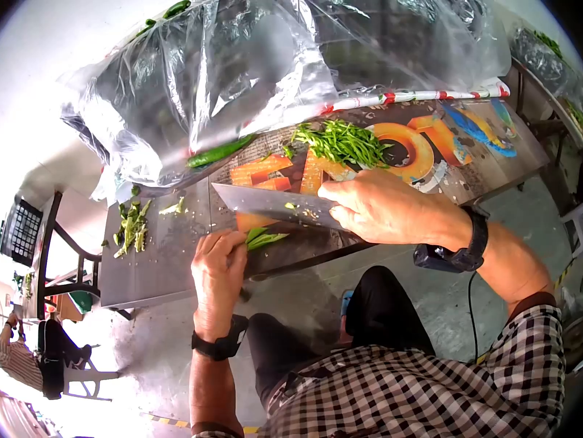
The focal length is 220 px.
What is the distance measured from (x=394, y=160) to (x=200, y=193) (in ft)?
1.16

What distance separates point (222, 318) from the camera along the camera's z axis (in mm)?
256

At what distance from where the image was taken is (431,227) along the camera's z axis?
0.17 m

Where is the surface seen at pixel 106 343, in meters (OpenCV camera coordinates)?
(-1.368, 0.918, 1.036)

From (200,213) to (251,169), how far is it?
122 mm

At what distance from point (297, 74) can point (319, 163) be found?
0.504 feet

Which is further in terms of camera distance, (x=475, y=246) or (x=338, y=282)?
(x=338, y=282)

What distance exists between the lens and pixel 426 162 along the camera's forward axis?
33.1 cm

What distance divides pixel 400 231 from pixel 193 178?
1.266 feet

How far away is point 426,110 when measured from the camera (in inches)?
15.13

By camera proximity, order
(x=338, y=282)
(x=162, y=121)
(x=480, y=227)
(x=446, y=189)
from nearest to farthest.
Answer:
(x=480, y=227), (x=446, y=189), (x=162, y=121), (x=338, y=282)

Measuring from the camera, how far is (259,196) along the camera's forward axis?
0.27 m

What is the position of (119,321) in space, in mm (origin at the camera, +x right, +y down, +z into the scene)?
(-1206, 712, 1101)

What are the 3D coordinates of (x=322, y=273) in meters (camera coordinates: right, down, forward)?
(0.144, 0.249, 0.999)

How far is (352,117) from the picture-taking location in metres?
0.40

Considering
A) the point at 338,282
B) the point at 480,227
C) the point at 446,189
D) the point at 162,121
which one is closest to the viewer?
the point at 480,227

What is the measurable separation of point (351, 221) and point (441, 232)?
0.09m

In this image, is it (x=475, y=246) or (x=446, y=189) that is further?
(x=446, y=189)

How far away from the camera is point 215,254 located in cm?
26.1

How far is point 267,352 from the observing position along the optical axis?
45.9cm

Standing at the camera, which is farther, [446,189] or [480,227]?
[446,189]

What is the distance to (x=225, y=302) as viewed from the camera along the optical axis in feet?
0.85

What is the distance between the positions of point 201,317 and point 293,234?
0.17 meters
